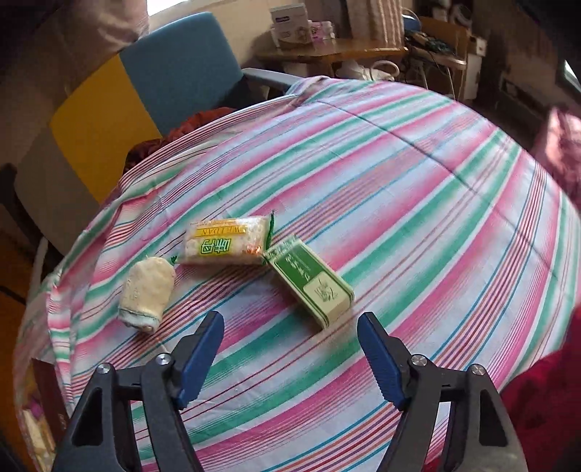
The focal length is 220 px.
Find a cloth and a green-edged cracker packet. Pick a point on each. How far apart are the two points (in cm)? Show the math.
Cloth: at (450, 235), depth ≈ 17.9 cm
Green-edged cracker packet: at (321, 291), depth ≈ 15.4 cm
Difference across the image ≈ 14.4 cm
Depth difference = 17.9 − 15.4 = 2.5 cm
Total distance = √(difference across the image² + depth difference²) = √(14.4² + 2.5²) = 14.6 cm
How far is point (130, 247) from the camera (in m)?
0.26
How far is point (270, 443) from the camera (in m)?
0.13
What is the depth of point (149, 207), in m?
0.29
